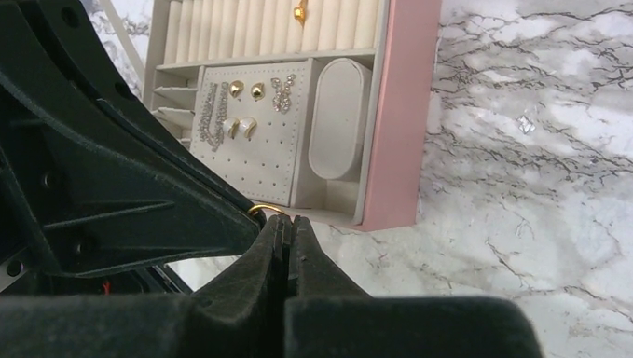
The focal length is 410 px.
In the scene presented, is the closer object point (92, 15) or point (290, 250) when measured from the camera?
point (290, 250)

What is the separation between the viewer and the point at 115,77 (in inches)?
6.20

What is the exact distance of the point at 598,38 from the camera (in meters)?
0.238

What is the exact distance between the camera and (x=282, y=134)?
0.268 meters

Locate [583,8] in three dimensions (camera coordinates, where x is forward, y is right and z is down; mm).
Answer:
(242, 160, -102)

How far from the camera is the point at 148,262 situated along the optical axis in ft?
0.511

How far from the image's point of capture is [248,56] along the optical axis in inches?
11.49

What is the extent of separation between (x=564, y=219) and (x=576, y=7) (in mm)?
128

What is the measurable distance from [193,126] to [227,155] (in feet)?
0.152

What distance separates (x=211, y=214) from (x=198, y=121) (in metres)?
0.183

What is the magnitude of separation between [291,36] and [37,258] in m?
0.202

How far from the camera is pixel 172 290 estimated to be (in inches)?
17.88

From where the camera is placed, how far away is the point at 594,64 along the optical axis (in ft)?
0.781

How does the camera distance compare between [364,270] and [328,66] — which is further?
[364,270]

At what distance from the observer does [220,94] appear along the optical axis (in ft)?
1.000

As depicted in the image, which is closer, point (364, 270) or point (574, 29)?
point (574, 29)

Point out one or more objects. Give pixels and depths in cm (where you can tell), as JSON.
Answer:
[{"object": "shiny gold metal ring", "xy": [268, 212]}, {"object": "matt pink box", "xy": [397, 114], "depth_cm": 24.5}, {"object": "smooth marble-patterned table", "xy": [562, 132], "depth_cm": 24.6}]

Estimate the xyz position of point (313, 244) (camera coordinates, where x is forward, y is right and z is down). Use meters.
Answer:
(0.110, -0.001, 0.018)
